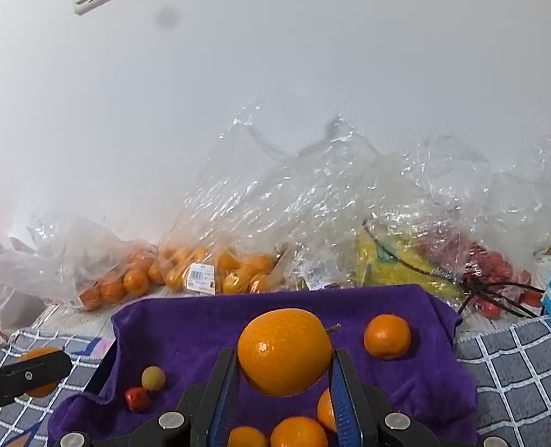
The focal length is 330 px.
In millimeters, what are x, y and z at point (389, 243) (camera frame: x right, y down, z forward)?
(131, 21, 365)

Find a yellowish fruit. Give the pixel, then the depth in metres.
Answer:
(154,377), 0.276 metres

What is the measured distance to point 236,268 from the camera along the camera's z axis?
421 millimetres

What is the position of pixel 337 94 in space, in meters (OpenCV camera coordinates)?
(0.081, -0.176, 0.417)

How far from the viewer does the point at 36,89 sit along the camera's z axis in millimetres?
461

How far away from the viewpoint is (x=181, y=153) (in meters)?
0.477

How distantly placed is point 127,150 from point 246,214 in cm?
23.0

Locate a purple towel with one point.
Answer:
(278,301)

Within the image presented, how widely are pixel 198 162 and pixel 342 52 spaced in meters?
0.256

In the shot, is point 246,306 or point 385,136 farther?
point 385,136

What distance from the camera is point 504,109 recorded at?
0.379 meters

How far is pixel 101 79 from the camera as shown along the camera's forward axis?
446 mm

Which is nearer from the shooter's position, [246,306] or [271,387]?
[271,387]

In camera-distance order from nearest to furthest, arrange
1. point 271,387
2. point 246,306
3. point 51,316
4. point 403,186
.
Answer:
point 271,387 < point 403,186 < point 246,306 < point 51,316

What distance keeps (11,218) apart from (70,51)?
0.391 m

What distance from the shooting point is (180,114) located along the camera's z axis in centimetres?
45.4

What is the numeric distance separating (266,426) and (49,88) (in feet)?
2.028

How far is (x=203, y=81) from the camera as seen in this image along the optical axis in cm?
43.3

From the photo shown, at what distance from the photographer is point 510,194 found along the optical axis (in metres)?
0.375
